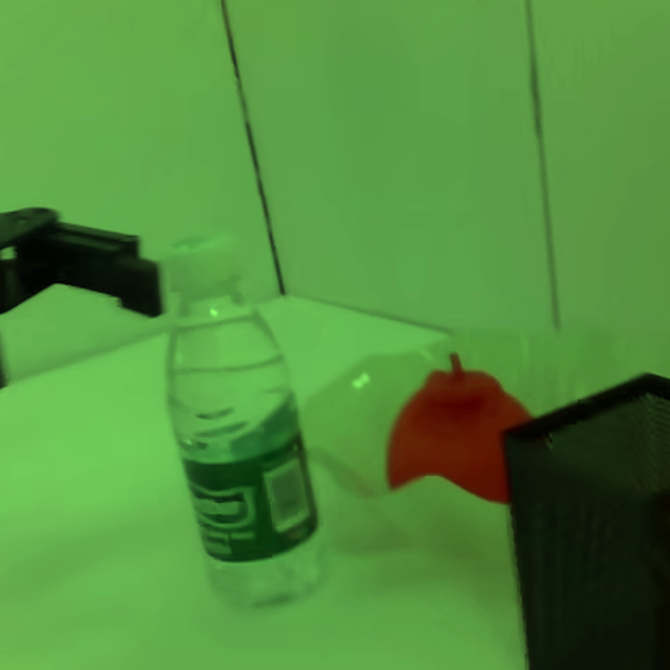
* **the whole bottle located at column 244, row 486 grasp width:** 59 mm.
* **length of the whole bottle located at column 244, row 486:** 177 mm.
